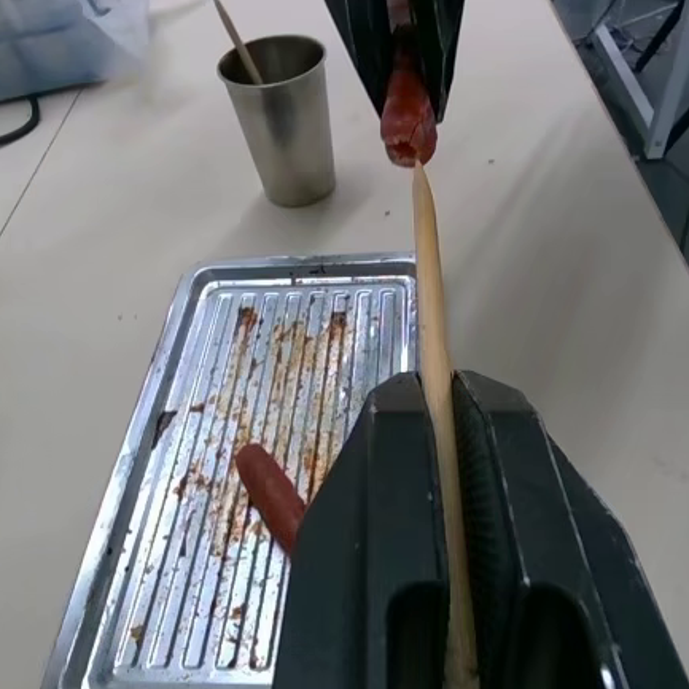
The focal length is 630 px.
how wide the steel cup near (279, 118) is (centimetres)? 5.0
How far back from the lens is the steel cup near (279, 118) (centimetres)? 34.3
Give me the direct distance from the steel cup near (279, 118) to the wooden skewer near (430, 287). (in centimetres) 26.0
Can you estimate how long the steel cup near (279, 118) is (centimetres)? 9.9
